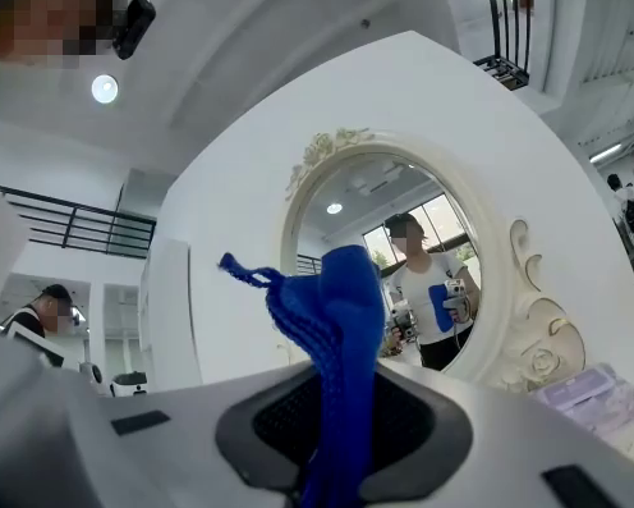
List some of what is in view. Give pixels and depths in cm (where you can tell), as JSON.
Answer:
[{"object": "mirror", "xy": [390, 271]}, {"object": "cloth", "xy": [334, 362], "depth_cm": 8.3}]

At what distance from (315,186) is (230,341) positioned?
653mm

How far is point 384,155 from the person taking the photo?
41.2 centimetres

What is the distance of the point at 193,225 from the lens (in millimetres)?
1275

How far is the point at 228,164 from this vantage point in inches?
41.77

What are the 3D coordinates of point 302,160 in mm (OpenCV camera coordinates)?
(-47, -266, 529)

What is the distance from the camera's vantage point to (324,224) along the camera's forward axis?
0.528 m

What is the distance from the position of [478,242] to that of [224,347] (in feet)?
3.012

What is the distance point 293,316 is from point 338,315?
0.024 meters

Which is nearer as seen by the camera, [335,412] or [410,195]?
[335,412]

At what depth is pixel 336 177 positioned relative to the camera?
0.510 metres

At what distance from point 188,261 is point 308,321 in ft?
4.620

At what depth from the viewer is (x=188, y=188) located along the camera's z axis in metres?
1.686

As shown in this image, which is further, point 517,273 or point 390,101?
point 390,101

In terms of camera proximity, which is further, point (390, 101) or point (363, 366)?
point (390, 101)

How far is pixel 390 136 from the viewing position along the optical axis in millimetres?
375

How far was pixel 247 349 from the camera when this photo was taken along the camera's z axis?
629mm

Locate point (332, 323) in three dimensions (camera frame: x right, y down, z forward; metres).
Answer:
(0.007, 0.033, 0.090)
